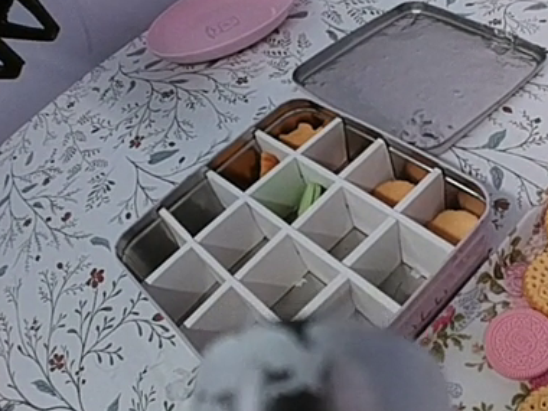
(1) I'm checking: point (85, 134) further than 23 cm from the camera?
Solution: Yes.
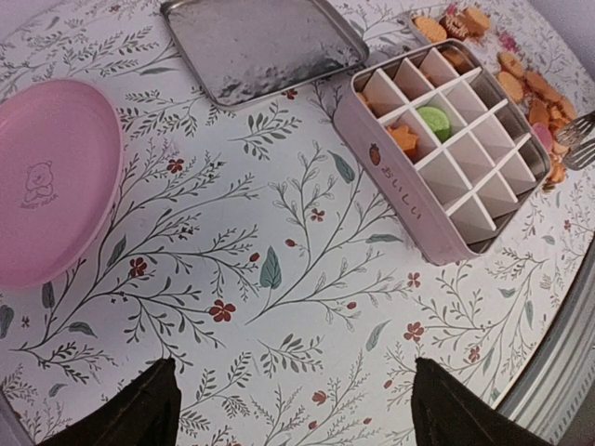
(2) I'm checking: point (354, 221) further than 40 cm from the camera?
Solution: No.
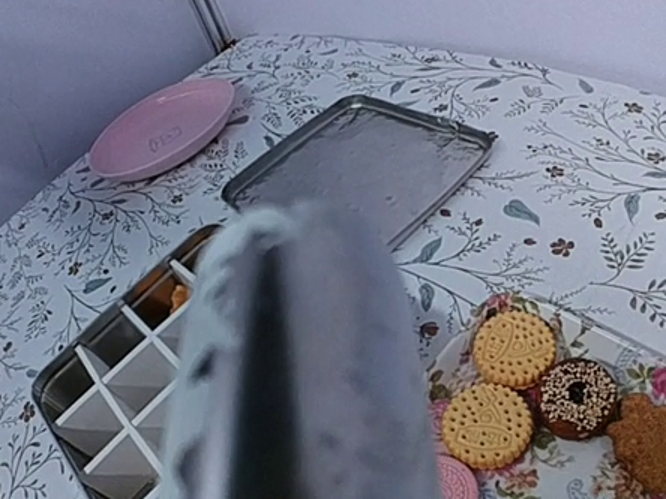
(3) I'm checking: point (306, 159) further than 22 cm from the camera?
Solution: Yes.
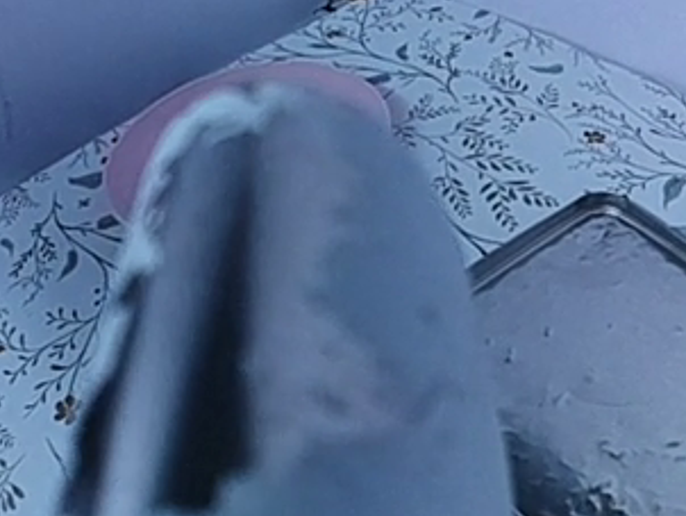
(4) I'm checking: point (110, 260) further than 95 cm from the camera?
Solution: No.
